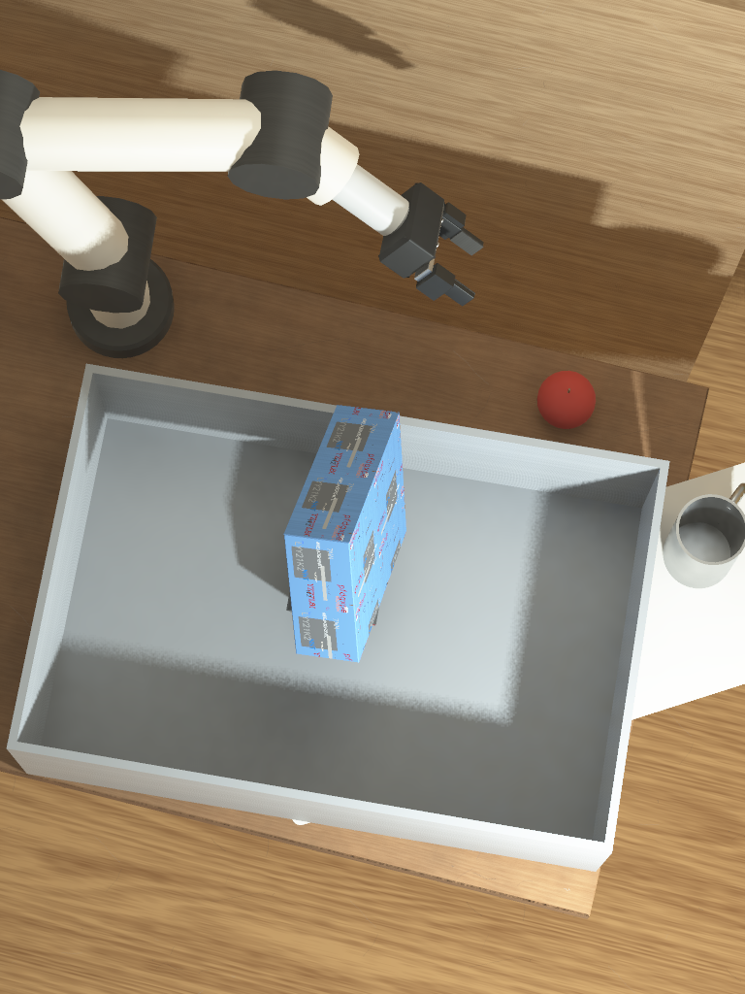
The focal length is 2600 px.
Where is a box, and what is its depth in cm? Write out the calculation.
Position in the image: (346, 533)
Edges: (301, 654), (388, 411)
Span in the image = sqrt((388 - 301)^2 + (654 - 411)^2) = 258 px
Actual span: about 25.4 cm
Distance from the camera = focal length * actual span / span in the image = 2600 * 25.4 / 258 = 256.0 cm
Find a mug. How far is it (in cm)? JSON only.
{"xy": [705, 540], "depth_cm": 277.8}
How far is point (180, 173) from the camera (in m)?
3.177
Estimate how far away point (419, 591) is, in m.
2.762
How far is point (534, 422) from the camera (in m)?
2.813
